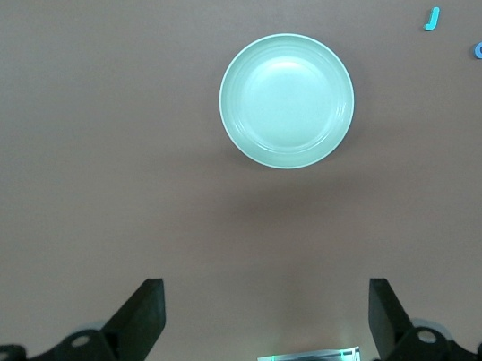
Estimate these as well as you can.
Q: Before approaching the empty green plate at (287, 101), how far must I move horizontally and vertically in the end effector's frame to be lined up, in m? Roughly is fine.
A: right by 0.01 m, up by 0.11 m
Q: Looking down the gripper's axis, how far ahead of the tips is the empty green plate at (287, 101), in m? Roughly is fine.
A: 0.37 m
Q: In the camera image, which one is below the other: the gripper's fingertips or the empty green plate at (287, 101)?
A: the gripper's fingertips
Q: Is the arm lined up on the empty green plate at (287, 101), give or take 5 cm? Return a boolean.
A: false
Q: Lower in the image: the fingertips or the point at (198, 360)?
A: the point at (198, 360)
